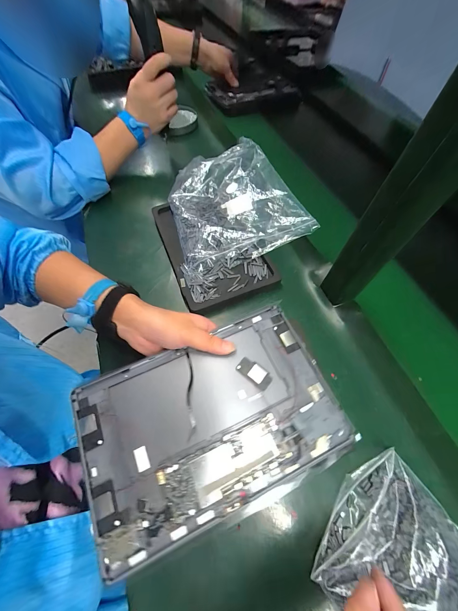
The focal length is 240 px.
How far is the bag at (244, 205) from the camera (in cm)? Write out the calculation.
Edges: (187, 273), (314, 217)
Physical size ≈ 26.2 cm
Size in pixels = √((314 - 187)² + (273 - 217)²) = 139 px
Distance from the camera = focal length × physical size / size in pixels = 240 × 26.2 / 139 = 45.2 cm
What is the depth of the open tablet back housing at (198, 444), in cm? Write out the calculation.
Edges: (92, 528), (339, 404)
Physical size ≈ 29.1 cm
Size in pixels = √((339 - 92)² + (528 - 404)²) = 276 px
Distance from the camera = focal length × physical size / size in pixels = 240 × 29.1 / 276 = 25.3 cm
